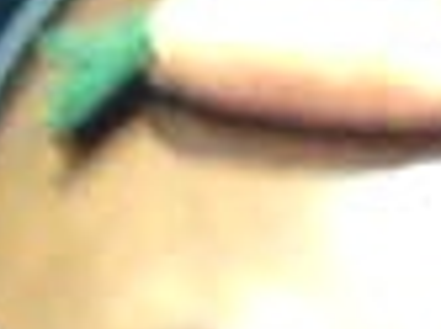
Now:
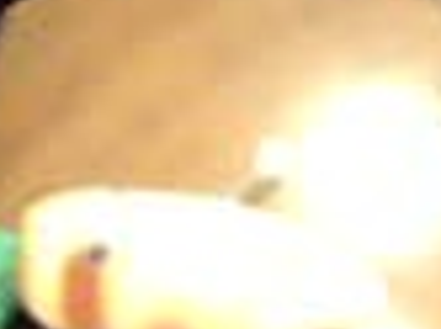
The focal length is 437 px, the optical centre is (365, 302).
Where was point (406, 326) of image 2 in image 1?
out of view
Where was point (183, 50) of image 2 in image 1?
out of view
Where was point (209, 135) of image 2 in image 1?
hidden
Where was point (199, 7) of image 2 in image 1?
out of view
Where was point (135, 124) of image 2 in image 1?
out of view
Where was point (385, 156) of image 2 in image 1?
out of view
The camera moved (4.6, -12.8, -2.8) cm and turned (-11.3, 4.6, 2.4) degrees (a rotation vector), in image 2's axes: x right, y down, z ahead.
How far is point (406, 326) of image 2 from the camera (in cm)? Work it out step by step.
Match in image 1: out of view, so can't triangulate
Depth ≈ 21.9 cm
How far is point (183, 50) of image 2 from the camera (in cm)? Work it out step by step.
Match in image 1: out of view, so can't triangulate
Depth ≈ 19.5 cm
